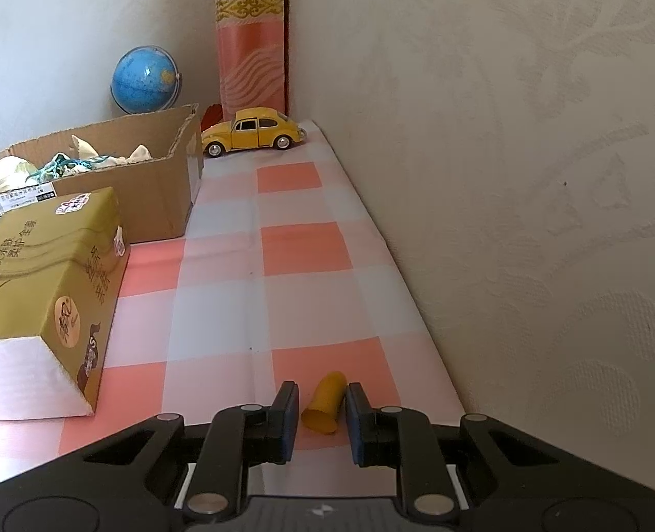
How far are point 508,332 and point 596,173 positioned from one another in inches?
2.83

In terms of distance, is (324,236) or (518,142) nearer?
(518,142)

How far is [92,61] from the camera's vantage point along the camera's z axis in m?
0.938

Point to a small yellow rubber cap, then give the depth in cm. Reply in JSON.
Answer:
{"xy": [325, 404], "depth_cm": 14.8}

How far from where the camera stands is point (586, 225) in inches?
3.72

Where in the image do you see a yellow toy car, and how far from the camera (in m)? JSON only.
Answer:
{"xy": [253, 131], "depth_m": 0.391}

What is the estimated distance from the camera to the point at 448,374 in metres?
0.182

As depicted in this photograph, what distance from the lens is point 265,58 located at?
2.430 ft

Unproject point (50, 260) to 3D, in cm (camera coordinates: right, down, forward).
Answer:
(-13.2, -0.6, 14.9)

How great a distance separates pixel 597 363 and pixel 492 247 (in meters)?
0.067

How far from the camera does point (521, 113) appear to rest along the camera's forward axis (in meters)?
0.117

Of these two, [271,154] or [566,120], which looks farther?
[271,154]

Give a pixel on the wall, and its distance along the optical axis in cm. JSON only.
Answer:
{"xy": [541, 208], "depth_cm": 11.4}

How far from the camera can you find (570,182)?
0.099 m

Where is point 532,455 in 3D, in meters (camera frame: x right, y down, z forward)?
(0.044, 0.039, 0.066)

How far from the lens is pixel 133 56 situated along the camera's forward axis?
846 millimetres

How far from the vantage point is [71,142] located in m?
0.313

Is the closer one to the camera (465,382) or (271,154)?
(465,382)

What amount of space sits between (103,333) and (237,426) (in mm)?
143

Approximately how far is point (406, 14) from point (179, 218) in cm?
20.3
